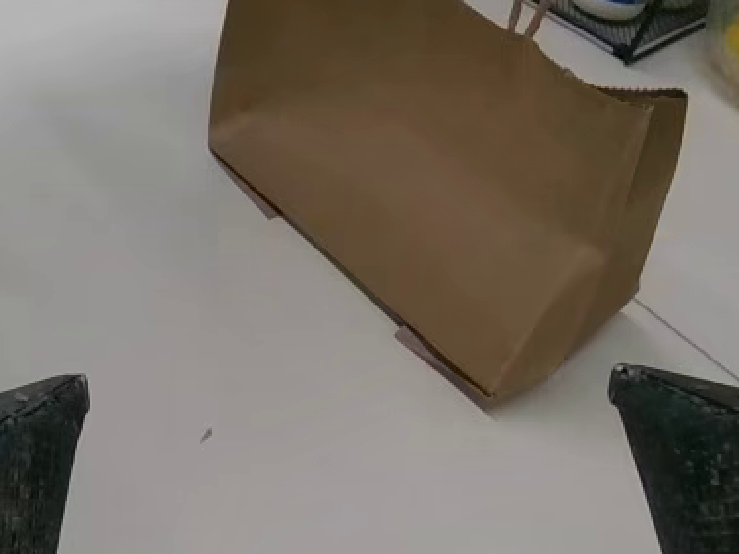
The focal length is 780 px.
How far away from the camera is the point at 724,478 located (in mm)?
82

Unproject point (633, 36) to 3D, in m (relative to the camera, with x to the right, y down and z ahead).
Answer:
(0.192, -0.176, 0.604)

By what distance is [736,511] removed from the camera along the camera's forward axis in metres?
0.079

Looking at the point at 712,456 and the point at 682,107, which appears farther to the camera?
the point at 682,107

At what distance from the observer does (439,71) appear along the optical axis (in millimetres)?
313

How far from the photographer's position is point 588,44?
0.625 metres

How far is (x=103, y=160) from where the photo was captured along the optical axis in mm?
396

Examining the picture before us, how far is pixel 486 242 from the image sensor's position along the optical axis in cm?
31.9

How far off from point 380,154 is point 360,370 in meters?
0.094

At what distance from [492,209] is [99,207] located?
190 millimetres

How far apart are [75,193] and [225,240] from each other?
79mm

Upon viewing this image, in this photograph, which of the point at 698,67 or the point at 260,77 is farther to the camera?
the point at 698,67

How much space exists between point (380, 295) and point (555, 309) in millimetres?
86

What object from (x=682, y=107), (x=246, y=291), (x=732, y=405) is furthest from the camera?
(x=246, y=291)

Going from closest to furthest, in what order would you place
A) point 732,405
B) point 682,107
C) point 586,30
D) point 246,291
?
point 732,405
point 682,107
point 246,291
point 586,30

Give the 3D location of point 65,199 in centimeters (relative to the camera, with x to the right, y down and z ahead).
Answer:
(-14.9, -3.9, 36.9)

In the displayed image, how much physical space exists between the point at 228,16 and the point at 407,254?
0.137 meters

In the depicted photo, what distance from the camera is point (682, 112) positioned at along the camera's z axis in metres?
0.281

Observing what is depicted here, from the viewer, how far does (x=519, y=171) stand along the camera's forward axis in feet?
0.989

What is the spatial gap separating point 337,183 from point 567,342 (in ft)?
0.407

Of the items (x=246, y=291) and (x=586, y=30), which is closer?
(x=246, y=291)

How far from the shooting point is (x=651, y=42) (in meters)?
0.632

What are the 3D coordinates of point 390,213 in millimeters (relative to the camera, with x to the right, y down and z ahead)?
(8, -28, 346)
